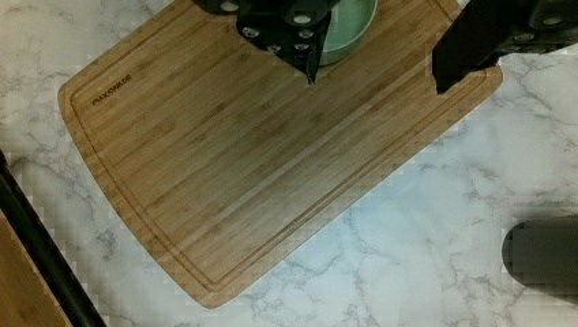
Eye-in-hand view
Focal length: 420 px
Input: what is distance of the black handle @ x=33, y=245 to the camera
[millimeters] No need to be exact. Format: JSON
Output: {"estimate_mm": 364}
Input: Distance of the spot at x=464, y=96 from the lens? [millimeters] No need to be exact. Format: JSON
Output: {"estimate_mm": 457}
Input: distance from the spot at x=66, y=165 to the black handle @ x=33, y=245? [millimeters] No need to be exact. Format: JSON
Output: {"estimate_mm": 119}
